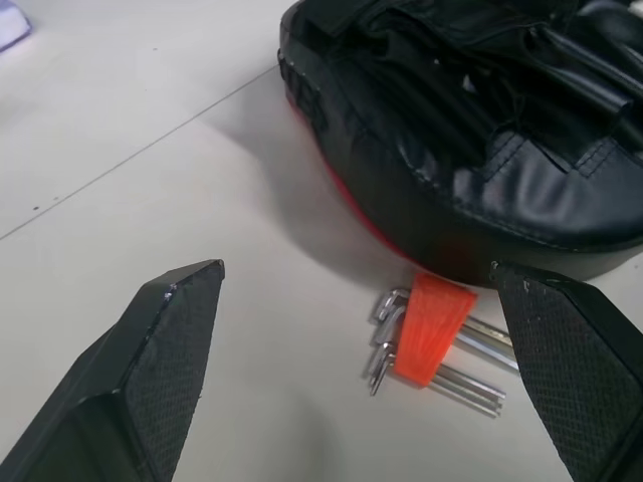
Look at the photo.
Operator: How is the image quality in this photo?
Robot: The picture is a little soft and grainy, but the main objects are clear enough to make out.
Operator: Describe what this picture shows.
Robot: A gripper with two dark fingers is over a pale surface where a set of hex keys in an orange holder lies next to a black padded item with a red underside.
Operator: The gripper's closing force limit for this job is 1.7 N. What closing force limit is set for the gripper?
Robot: The gripper's closing force limit is 1.7 N.
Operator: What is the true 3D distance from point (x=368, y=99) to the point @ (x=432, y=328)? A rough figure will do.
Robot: Best guess: 4in.
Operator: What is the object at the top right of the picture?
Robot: A black padded item, possibly a punch mitt
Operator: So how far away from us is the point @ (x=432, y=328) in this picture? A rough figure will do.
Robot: About 6in.
